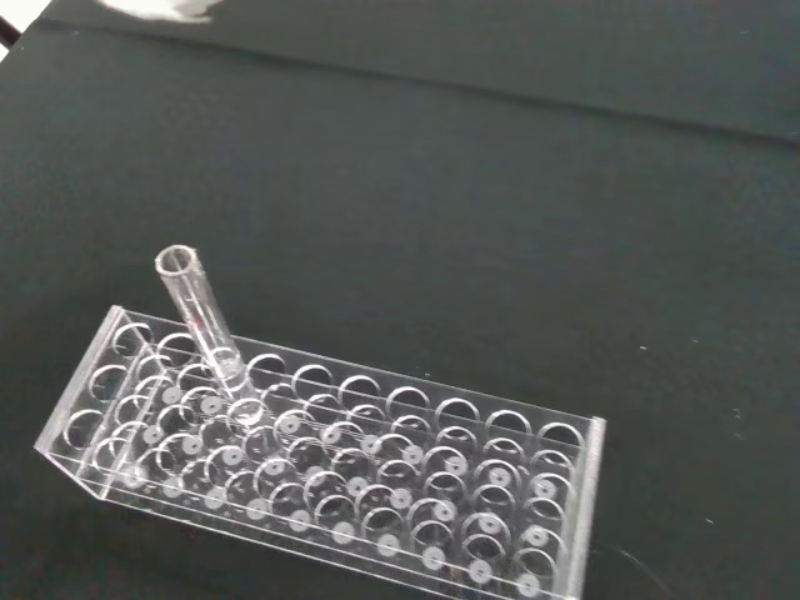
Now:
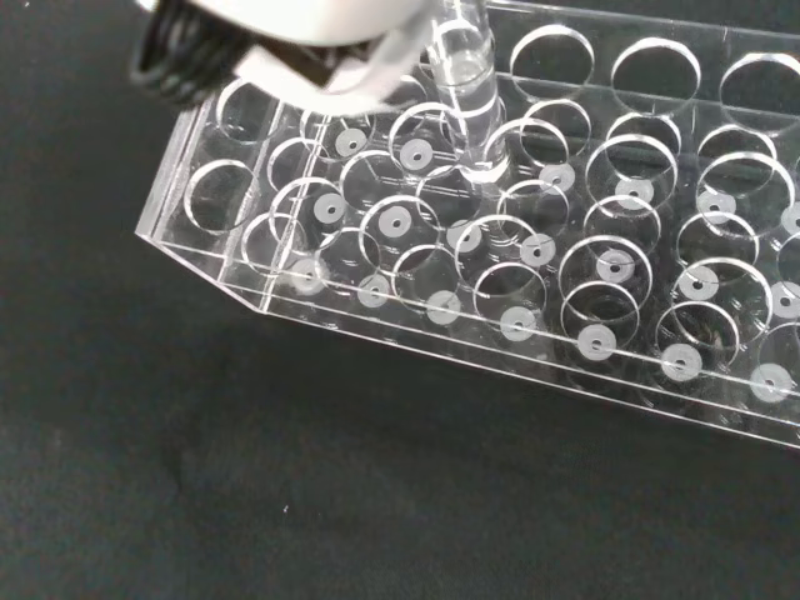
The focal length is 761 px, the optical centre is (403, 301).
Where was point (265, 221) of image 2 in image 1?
[109, 443]
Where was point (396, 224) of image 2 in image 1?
[194, 446]
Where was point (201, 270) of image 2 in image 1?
[67, 469]
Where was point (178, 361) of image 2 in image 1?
[39, 531]
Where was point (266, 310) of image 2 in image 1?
[104, 497]
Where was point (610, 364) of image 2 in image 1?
[307, 533]
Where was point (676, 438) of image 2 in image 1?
[337, 577]
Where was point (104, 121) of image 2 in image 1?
[12, 373]
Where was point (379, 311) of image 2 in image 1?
[176, 499]
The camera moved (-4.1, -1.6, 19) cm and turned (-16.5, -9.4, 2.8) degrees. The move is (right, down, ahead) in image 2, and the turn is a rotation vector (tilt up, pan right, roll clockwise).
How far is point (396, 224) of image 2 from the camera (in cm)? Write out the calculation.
In image 1: (194, 446)
Lens distortion: small
With the camera's turn undone = (194, 446) rotated by (16.5, 9.4, -2.8) degrees = (328, 230)
Parallax in x = 328 - 396 = -68 px
Pixels from centre = 328 - 403 = -75 px
Depth = (focal length * move right - pixels from centre * move ahead) / parallax = (761 * (-4.1) - (-75) * 19) / (-68) = (-3120.1 - (-1425)) / (-68) = -1695.1 / (-68) = 24.9 cm
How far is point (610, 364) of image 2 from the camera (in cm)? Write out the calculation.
In image 1: (307, 533)
Lens distortion: small
With the camera's turn undone = (307, 533) rotated by (16.5, 9.4, -2.8) degrees = (440, 307)
Parallax in x = 440 - 610 = -170 px
Pixels from centre = 440 - 403 = 37 px
Depth = (focal length * move right - pixels from centre * move ahead) / parallax = (761 * (-4.1) - 37 * 19) / (-170) = (-3120.1 - 703) / (-170) = -3823.1 / (-170) = 22.5 cm
